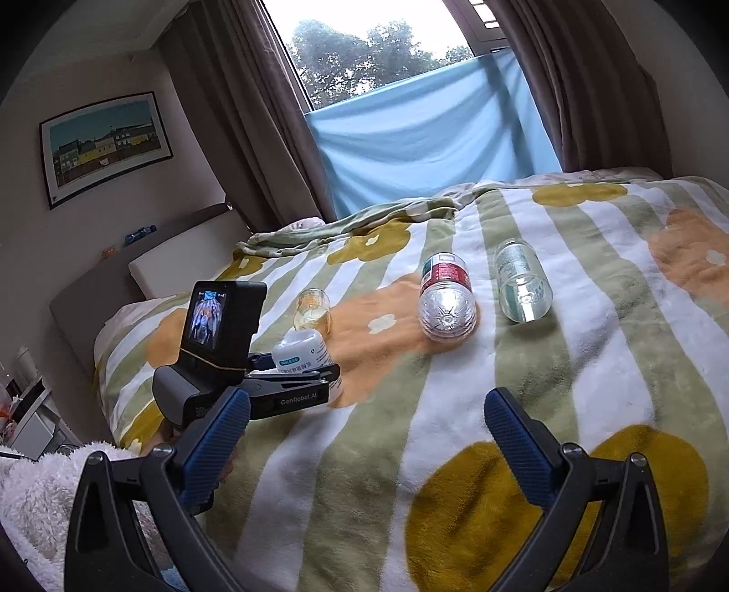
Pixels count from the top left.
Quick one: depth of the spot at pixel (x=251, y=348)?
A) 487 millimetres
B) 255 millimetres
A
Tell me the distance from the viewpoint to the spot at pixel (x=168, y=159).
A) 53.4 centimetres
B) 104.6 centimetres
B
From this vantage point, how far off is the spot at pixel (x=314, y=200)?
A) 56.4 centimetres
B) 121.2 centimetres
B
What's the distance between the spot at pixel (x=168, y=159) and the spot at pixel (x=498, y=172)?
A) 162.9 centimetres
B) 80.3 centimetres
A
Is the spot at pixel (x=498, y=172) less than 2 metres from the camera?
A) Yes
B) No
A
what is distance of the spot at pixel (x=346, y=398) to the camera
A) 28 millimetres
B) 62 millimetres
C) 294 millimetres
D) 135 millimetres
C
